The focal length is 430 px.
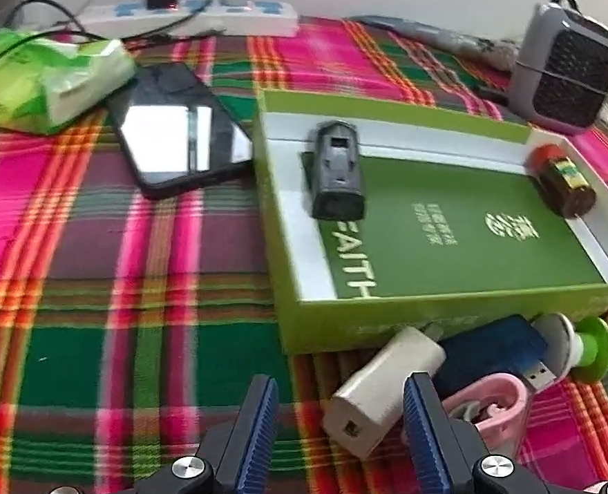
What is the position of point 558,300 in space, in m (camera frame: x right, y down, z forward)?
(0.118, 0.024, 0.171)

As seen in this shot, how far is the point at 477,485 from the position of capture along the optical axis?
2.72 inches

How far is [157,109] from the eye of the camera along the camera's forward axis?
0.888 feet

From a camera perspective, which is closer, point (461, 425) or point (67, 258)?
point (461, 425)

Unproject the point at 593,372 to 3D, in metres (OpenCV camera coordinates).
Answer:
(0.135, 0.058, 0.160)

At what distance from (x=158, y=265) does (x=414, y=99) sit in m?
0.271

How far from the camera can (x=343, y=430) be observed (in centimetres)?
13.2

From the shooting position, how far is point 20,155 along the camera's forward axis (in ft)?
0.772

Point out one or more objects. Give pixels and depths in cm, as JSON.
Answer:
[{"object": "black battery pack", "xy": [336, 169], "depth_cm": 21.1}, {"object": "small brown jar", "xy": [564, 179], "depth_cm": 25.7}, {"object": "blue USB stick", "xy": [491, 352], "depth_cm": 15.7}, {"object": "pink clip", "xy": [491, 401], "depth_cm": 13.8}, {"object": "white charger plug", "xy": [384, 390], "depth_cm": 12.6}, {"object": "green booklet", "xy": [450, 228], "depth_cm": 22.9}]

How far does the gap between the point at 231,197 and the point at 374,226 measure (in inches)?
3.09

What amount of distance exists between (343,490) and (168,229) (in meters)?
0.146

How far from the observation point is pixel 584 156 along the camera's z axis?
0.369 m

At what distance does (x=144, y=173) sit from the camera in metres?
0.223

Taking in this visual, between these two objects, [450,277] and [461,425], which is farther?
[450,277]

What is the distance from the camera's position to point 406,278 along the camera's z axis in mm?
196

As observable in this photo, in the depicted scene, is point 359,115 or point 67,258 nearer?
point 67,258

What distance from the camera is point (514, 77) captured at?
369mm

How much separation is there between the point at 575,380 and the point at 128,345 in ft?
0.682
